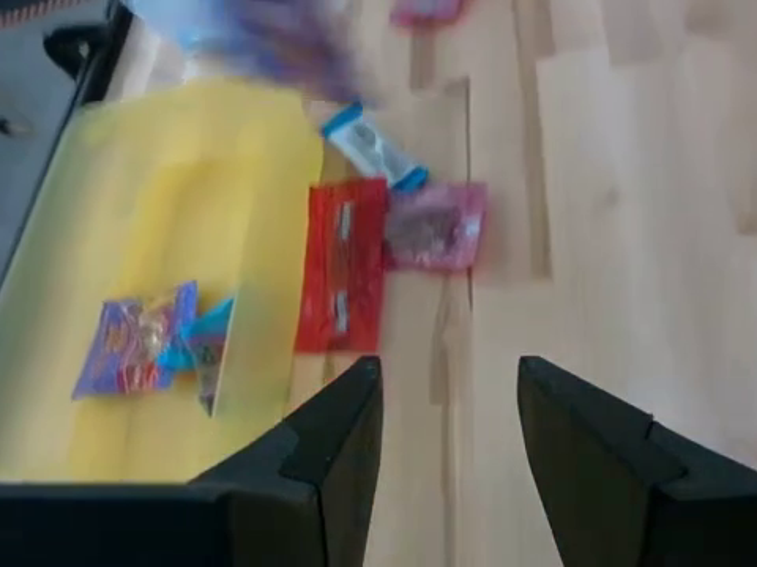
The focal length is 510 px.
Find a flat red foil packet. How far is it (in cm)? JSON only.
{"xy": [341, 263], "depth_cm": 30.3}
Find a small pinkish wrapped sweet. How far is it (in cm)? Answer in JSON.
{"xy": [434, 226], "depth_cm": 29.5}
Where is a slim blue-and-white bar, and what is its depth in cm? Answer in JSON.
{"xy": [366, 148], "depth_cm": 33.2}
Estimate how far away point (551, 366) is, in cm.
10.1
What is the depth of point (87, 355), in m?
0.347
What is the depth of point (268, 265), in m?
0.277
